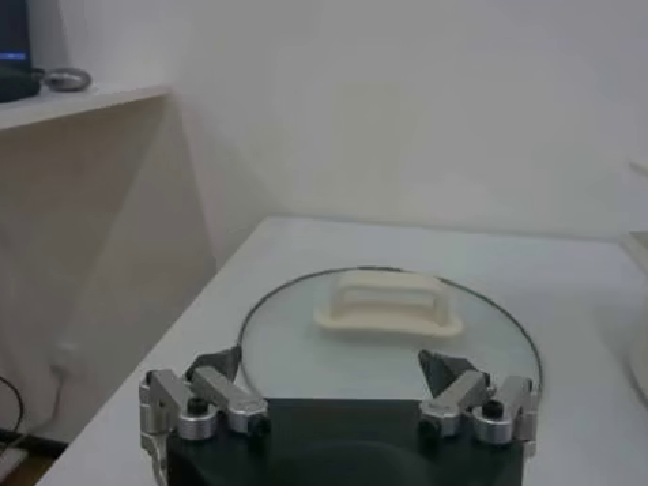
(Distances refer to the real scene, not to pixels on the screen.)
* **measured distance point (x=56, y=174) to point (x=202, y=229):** 293 millimetres
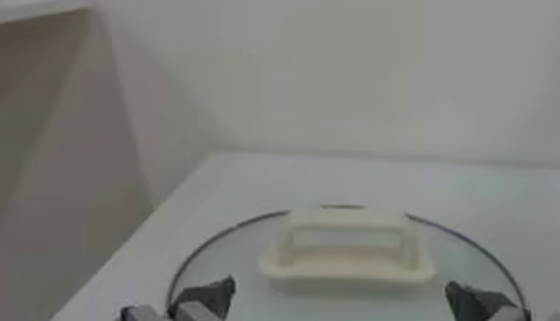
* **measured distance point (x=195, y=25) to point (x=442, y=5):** 315 millimetres
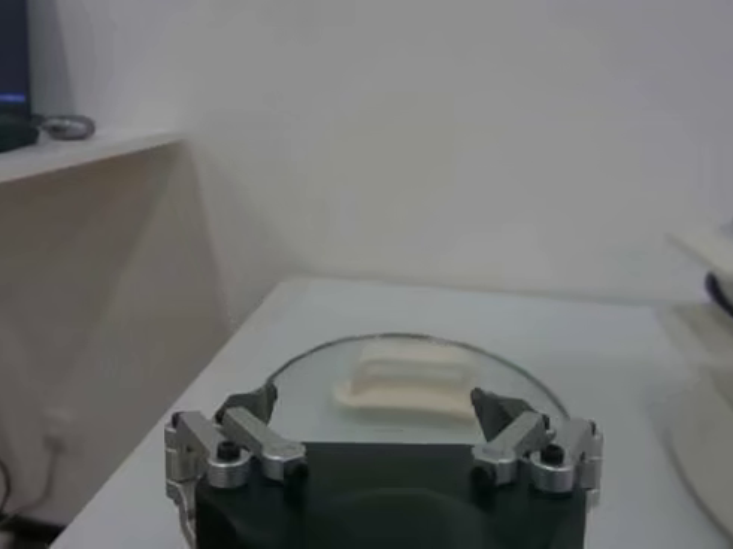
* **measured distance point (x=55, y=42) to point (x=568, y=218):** 761 millimetres
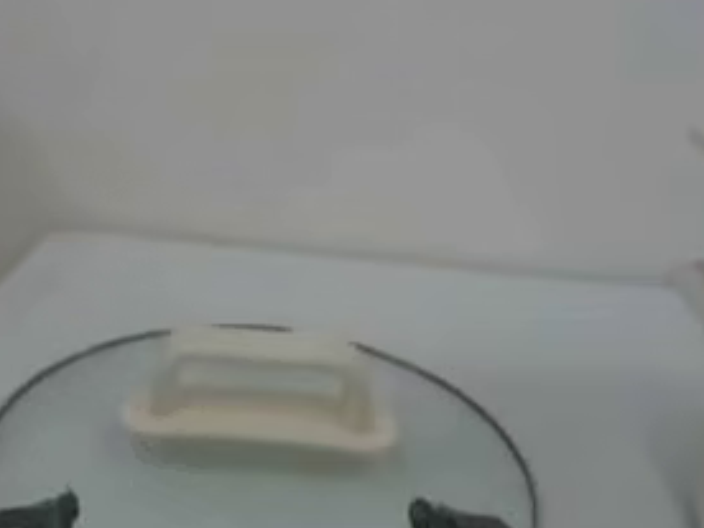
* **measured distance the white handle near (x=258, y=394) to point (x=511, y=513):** 136 millimetres
